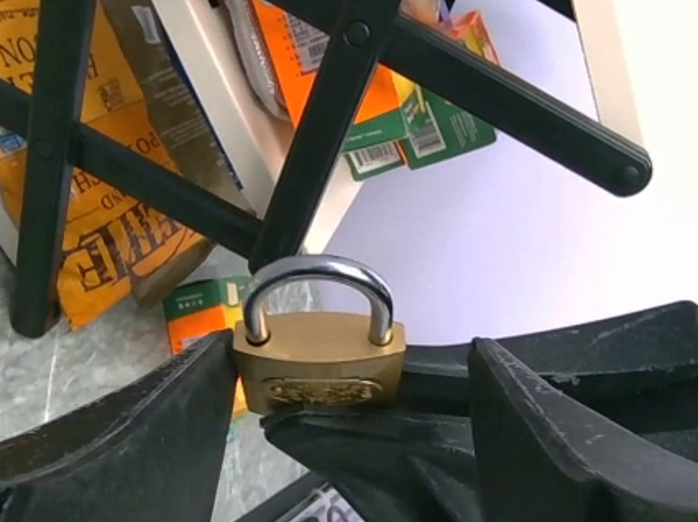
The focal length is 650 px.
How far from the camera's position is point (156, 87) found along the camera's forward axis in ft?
1.916

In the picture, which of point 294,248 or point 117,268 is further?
point 117,268

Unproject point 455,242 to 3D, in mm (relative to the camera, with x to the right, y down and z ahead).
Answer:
(147, -26, 877)

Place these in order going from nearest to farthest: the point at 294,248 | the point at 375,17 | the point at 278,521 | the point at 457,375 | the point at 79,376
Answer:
the point at 457,375, the point at 375,17, the point at 294,248, the point at 79,376, the point at 278,521

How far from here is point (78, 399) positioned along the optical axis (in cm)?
50.9

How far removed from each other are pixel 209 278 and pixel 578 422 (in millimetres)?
595

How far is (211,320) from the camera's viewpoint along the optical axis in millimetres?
594

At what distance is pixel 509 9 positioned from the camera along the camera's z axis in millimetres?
837

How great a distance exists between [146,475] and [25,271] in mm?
389

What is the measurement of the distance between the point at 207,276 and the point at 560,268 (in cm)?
44.9

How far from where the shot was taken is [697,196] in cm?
75.8

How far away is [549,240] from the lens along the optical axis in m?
0.828

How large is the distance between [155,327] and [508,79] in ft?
1.372

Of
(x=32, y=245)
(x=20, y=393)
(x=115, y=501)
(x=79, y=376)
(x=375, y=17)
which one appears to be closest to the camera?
(x=115, y=501)

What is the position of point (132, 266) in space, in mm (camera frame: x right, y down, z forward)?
(-164, 4, 495)

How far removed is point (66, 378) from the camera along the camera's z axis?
0.501 m

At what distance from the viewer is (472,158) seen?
865 millimetres

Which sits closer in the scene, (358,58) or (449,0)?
(358,58)

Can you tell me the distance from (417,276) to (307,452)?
0.753 metres

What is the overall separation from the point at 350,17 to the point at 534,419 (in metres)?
0.249

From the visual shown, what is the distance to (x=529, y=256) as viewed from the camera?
83.9cm

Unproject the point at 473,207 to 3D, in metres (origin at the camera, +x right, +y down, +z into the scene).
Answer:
(0.170, -0.072, 0.866)

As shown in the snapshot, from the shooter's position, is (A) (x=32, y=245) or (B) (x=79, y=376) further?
(B) (x=79, y=376)
